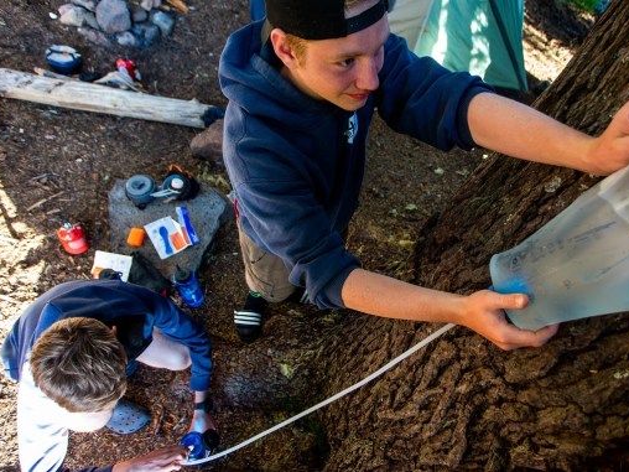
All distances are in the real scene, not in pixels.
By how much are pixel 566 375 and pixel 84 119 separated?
4.38 metres

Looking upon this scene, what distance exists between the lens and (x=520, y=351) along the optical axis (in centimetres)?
148

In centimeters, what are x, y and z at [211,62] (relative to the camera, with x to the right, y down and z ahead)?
(-100, -170, 503)

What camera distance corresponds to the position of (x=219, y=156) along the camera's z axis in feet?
13.8

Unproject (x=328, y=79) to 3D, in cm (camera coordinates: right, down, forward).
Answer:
(5, -49, 157)

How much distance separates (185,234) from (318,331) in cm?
142

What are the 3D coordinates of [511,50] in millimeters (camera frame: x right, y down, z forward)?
(1942, -1826, 4818)

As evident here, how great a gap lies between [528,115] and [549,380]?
30.8 inches

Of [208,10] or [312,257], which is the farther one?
[208,10]

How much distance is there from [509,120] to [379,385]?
124 centimetres

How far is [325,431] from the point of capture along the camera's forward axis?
8.58 ft

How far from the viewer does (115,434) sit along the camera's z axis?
3126mm

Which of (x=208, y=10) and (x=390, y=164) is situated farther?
(x=208, y=10)

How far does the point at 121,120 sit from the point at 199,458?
305 cm

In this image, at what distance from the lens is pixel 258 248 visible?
2.69 metres

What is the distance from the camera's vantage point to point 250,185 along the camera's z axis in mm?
1716

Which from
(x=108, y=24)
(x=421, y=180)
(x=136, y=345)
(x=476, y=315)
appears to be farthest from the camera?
(x=108, y=24)

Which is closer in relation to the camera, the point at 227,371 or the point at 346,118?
the point at 346,118

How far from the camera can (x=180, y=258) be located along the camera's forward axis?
3814mm

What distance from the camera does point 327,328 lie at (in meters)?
2.96

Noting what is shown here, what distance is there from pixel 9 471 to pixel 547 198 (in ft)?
11.4

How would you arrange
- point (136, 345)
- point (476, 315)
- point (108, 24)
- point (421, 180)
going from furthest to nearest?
point (108, 24) → point (421, 180) → point (136, 345) → point (476, 315)

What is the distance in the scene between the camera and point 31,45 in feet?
16.0
